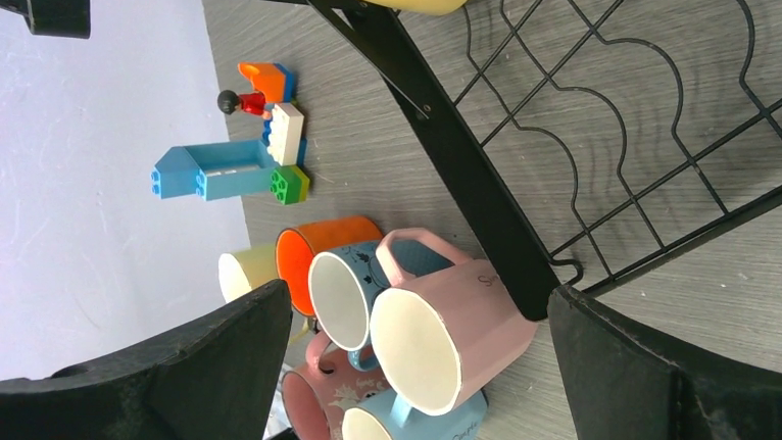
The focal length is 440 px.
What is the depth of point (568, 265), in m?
0.310
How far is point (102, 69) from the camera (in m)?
0.622
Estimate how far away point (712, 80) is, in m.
0.225
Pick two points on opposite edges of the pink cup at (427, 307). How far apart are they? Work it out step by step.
Physical size ≈ 11.2 cm
Endpoints: (379, 244), (486, 383)
Size in the image = √((486 - 379)² + (383 - 244)²) = 175 px
